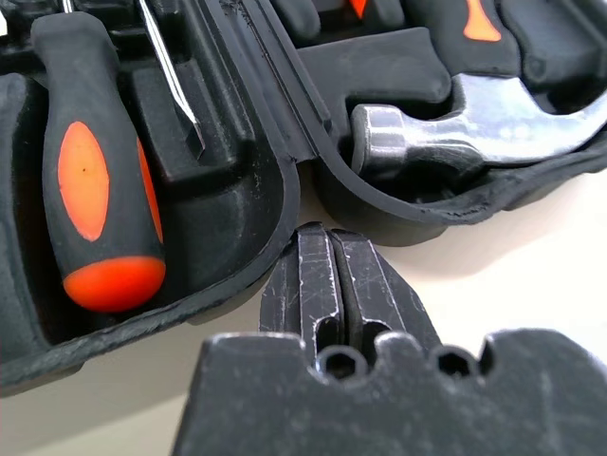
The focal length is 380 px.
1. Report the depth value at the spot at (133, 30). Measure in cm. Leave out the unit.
14
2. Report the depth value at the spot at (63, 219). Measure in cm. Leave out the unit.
10
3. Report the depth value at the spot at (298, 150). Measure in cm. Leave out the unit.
12
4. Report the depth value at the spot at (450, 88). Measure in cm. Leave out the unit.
13
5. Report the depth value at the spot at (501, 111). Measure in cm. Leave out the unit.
13
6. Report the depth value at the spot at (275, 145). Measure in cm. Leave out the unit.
11
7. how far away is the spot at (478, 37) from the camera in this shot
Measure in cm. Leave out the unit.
14
